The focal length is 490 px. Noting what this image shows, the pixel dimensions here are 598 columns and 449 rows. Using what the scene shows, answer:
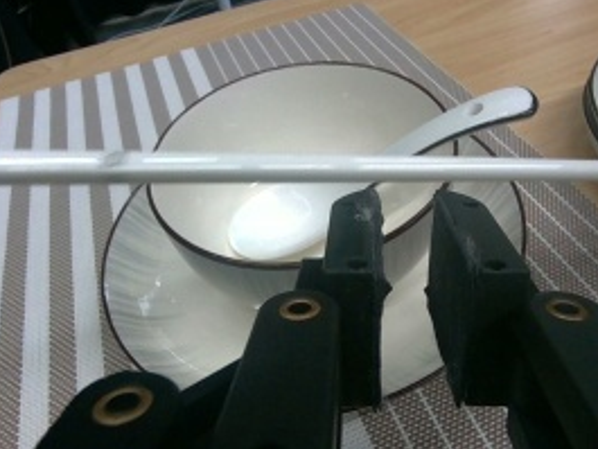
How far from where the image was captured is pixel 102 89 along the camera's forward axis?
0.390m

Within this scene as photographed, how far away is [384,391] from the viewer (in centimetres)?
16.0

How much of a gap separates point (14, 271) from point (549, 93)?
1.072 feet

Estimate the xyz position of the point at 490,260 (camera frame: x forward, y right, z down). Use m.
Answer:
(0.074, 0.030, 0.006)

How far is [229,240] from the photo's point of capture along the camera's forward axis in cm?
21.5

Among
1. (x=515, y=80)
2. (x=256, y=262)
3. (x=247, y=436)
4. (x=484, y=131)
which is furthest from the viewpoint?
(x=515, y=80)

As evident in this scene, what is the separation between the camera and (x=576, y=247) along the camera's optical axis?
0.216 meters

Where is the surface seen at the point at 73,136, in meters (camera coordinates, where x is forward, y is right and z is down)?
(0.350, -0.151, -0.060)

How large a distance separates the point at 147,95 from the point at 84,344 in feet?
0.674

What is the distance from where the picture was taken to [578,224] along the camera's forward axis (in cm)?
22.5

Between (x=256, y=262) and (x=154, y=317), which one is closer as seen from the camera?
(x=256, y=262)

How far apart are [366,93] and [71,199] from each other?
189mm

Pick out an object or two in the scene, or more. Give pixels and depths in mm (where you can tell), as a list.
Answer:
- spoon (411, 150)
- white chopstick (332, 168): 112 mm

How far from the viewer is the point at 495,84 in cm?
31.4

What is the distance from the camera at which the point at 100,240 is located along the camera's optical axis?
10.80 inches

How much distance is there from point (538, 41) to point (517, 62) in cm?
3.4

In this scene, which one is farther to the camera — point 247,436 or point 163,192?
point 163,192

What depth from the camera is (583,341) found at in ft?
0.195
